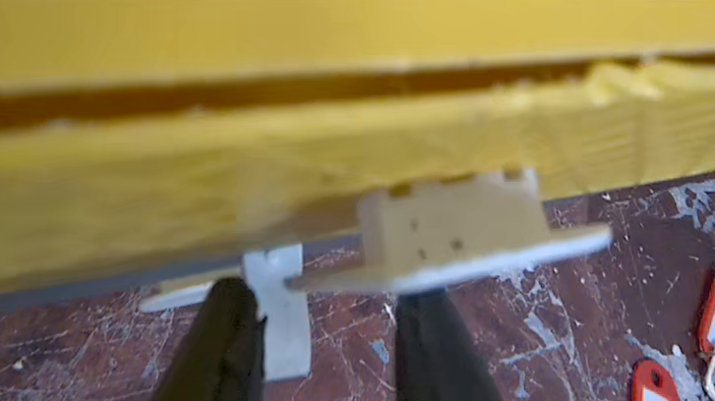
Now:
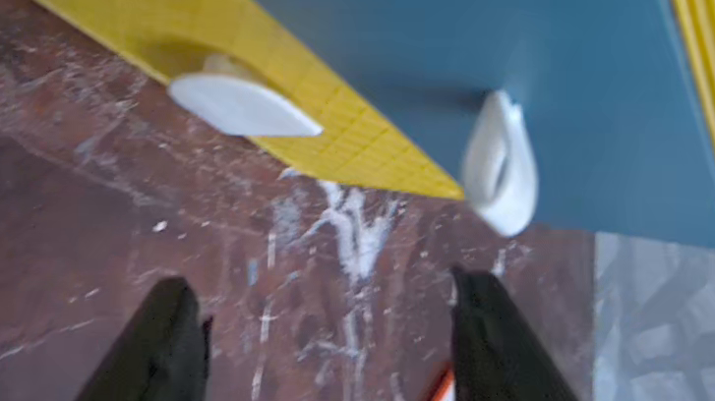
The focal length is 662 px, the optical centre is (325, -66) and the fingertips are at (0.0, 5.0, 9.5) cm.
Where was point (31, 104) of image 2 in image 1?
[86, 370]
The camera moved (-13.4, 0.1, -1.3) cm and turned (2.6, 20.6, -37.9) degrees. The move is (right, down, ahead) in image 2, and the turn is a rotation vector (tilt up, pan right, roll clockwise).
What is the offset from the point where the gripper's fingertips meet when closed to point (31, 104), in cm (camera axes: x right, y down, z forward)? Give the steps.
Match in image 1: (86, 370)
Lens distortion: small
Corrected for the turn = (86, 370) rotated by (-2.6, -20.6, 37.9) degrees = (-586, 144)
Shift in x = -586 - 31 = -617 px
Pixels from centre = -586 - 325 = -911 px
Depth = (focal length * move right - pixels from centre * move ahead) / shift = (662 * (-13.4) - (-911) * (-1.3)) / (-617) = (-8870.8 - 1184.3) / (-617) = -10055.1 / (-617) = 16.3 cm
Right of the camera ≈ -7.2 cm
Down from the camera ≈ 3.9 cm
Offset = (right, down, depth) - fingertips = (-7.2, 3.9, 16.3) - (0.0, 5.0, 9.5) = (-7.2, -1.1, 6.8) cm
Is that point where the fingertips would close? no
